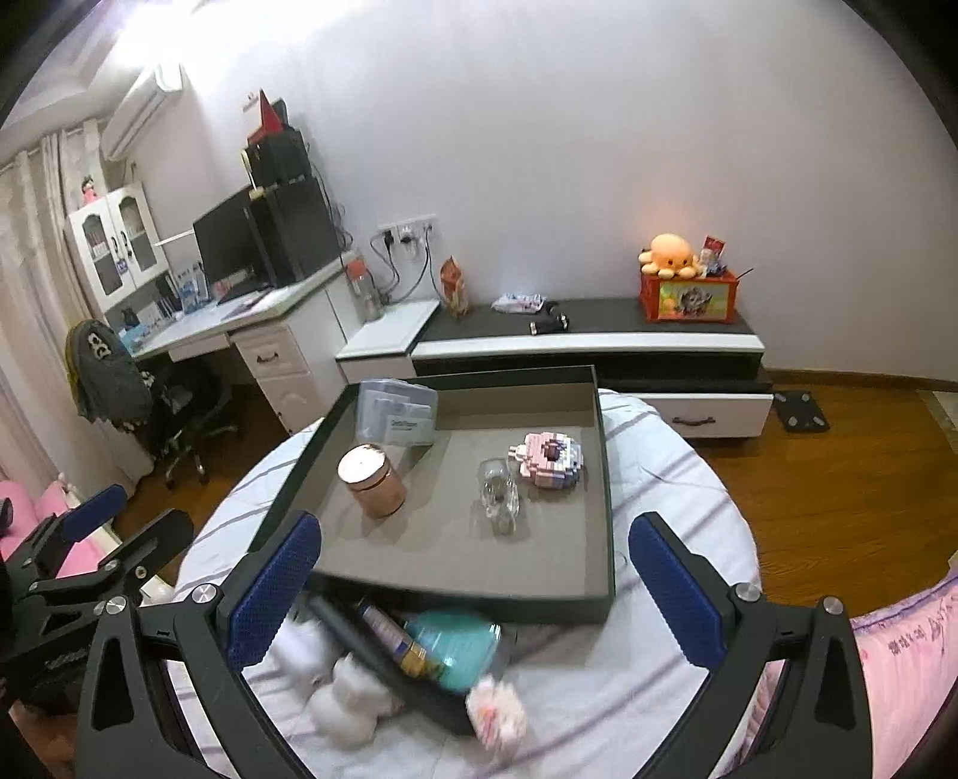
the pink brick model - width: 2.3 in
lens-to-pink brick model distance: 12.4 in
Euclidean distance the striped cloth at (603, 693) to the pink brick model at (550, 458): 7.8 in
